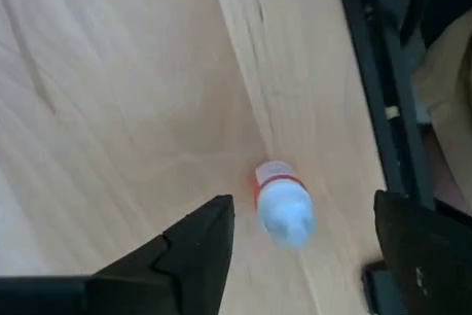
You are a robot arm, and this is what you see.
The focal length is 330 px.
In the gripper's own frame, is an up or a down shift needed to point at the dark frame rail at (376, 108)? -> up
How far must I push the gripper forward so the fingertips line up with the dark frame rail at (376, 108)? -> 0.03 meters
